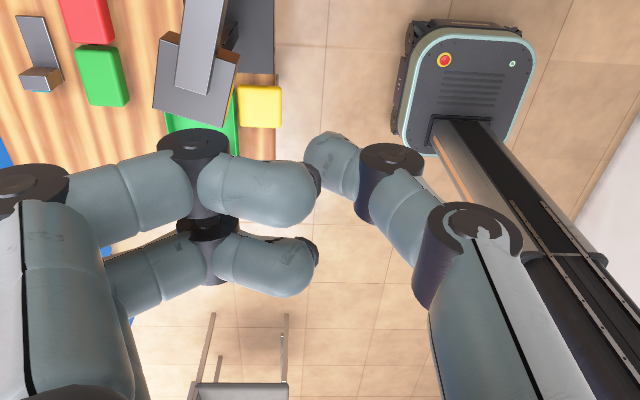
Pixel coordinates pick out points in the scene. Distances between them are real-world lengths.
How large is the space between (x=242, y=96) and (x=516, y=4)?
1.212 m

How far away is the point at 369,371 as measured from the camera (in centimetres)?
291.1

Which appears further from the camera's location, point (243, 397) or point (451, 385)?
point (243, 397)

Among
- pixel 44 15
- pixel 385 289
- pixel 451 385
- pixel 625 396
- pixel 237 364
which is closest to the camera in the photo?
pixel 451 385

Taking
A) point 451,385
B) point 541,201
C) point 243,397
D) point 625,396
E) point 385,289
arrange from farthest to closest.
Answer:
1. point 385,289
2. point 243,397
3. point 541,201
4. point 625,396
5. point 451,385

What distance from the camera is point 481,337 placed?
62 mm

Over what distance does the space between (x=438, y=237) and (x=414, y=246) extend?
0.034 ft

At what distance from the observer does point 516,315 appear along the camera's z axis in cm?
6.3

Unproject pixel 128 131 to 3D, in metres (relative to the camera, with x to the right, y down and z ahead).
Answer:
(-0.418, -0.149, 0.844)

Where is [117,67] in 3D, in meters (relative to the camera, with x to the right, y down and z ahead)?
(-0.384, -0.251, 0.734)

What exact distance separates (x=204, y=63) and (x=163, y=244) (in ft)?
1.314

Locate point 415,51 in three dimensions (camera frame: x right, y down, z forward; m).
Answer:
(0.329, -0.511, 1.331)

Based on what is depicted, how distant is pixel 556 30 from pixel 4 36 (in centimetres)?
172.2

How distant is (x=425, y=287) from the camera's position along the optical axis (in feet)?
0.287

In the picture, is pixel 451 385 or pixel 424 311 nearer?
pixel 451 385

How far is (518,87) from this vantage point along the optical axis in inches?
53.65

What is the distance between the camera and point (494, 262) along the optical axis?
2.88 inches

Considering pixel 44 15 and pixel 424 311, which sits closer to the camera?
pixel 44 15

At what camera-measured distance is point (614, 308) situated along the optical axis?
2.443 feet

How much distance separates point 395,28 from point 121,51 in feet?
3.452

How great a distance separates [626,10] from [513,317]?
193.4cm

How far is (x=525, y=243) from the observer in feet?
2.875

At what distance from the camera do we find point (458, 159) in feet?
3.945
